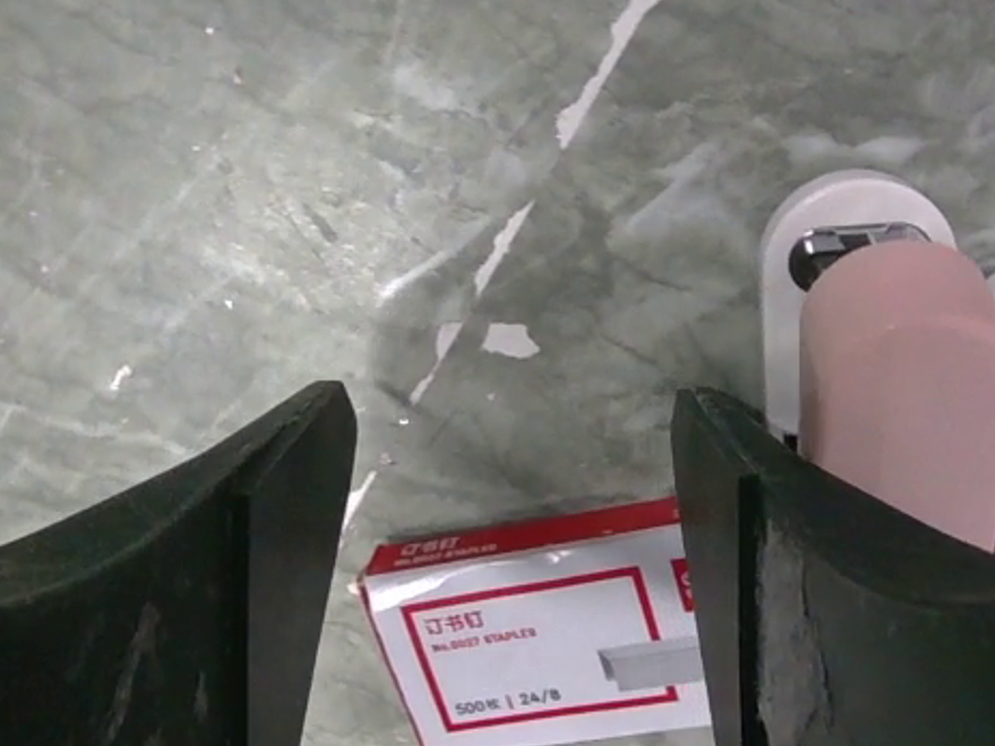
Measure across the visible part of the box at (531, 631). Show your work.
True size ≈ 4.0 cm
Opposite edges: (514, 523), (549, 743)
Size in the image = √((549 − 514)² + (743 − 523)²) = 223 px
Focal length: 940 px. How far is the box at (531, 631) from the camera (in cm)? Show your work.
Distance from the camera = focal length × true size ÷ size in the image = 940 × 4.0 ÷ 223 = 16.9 cm
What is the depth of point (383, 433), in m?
0.165
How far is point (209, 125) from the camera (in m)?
0.152
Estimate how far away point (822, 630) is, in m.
0.070
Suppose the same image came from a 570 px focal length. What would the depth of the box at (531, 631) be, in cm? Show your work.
Distance from the camera = focal length × true size ÷ size in the image = 570 × 4.0 ÷ 223 = 10.2 cm
